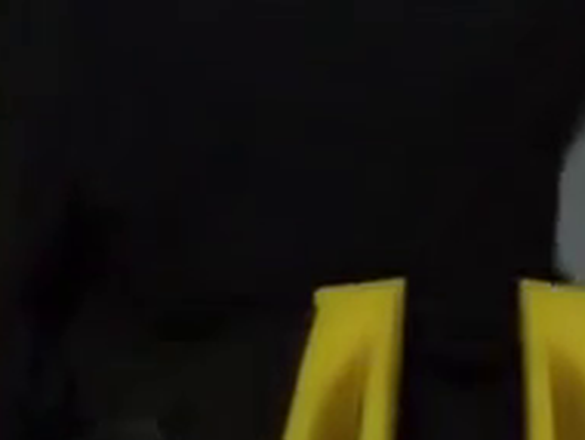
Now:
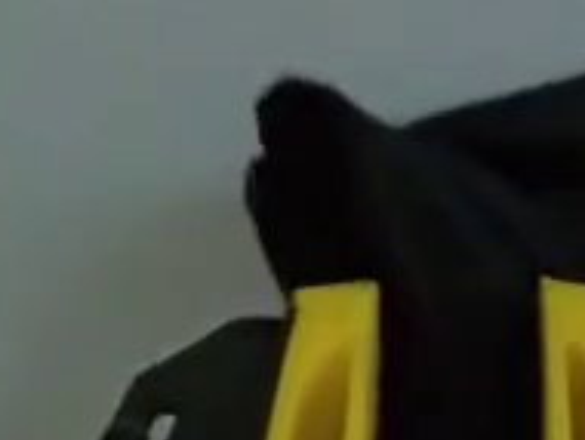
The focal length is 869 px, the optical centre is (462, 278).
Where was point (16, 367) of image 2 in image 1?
out of view
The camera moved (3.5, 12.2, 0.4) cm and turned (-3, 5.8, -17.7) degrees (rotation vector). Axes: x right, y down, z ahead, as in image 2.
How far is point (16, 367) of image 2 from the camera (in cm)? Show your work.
Match in image 1: out of view, so can't triangulate
Estimated depth ≈ 20.3 cm
